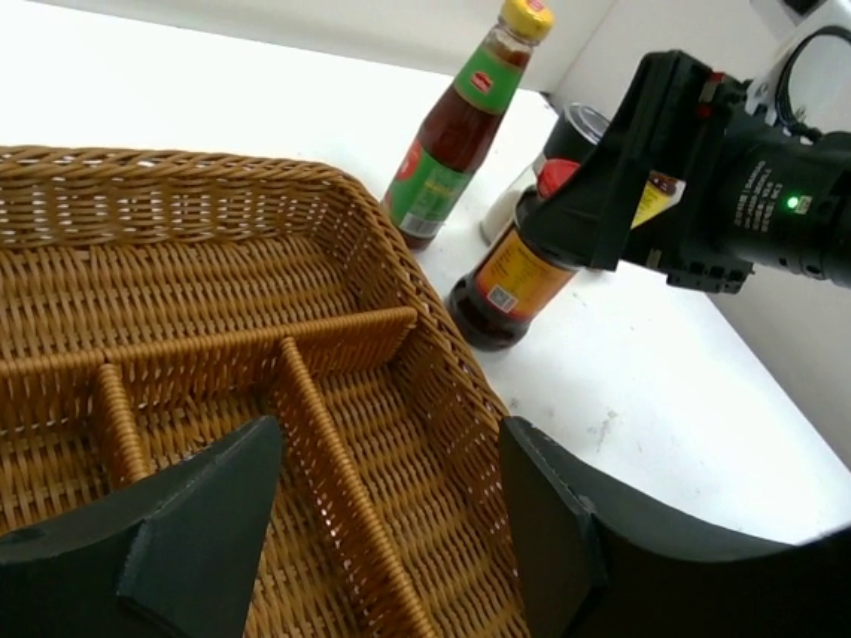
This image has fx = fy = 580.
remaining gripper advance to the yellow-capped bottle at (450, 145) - 29.1 cm
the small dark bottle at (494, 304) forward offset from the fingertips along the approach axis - 20.9 cm
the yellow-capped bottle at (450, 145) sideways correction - 3.7 cm right
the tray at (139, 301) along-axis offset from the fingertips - 15.2 cm
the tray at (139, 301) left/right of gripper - left
